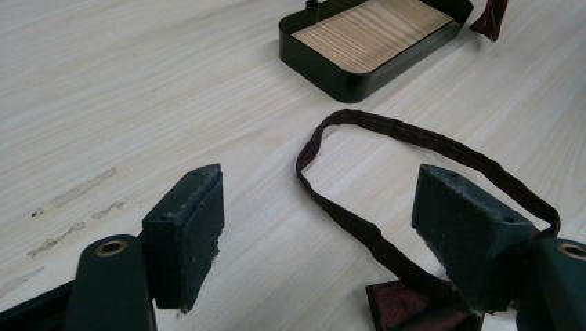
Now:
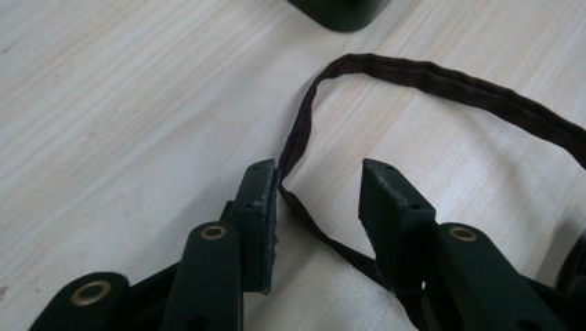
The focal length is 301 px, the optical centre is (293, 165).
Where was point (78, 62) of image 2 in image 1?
[190, 99]
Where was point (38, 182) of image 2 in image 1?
[154, 153]
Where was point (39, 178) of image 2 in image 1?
[155, 151]
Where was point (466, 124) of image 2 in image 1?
[421, 159]
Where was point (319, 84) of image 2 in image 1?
[328, 126]
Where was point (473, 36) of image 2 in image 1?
[428, 114]
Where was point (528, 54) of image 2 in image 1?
[465, 127]
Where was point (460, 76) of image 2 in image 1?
[414, 127]
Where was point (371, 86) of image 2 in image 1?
[360, 131]
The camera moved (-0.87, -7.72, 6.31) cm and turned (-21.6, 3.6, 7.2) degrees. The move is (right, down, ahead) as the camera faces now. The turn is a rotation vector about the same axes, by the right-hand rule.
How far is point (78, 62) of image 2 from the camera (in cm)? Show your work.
Same point in image 1: (190, 99)
Lens distortion: small
Without the rotation = (190, 99) rotated by (21.6, -3.6, -7.2) degrees = (131, -23)
Shift in y = -23 − 62 = -85 px
Pixels from centre = -23 − 165 = -188 px
Depth = (focal length × move down − pixels from centre × move ahead) / shift = (301 × (-7.72) − (-188) × 6.31) / (-85) = (-2323.72 − (-1186.28)) / (-85) = -1137.44 / (-85) = 13.4 cm
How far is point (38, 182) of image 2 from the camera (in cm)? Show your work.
Same point in image 1: (154, 153)
Lens distortion: small
Without the rotation = (154, 153) rotated by (21.6, -3.6, -7.2) degrees = (109, 51)
Shift in y = 51 − 182 = -131 px
Pixels from centre = 51 − 165 = -114 px
Depth = (focal length × move down − pixels from centre × move ahead) / shift = (301 × (-7.72) − (-114) × 6.31) / (-131) = (-2323.72 − (-719.34)) / (-131) = -1604.38 / (-131) = 12.2 cm
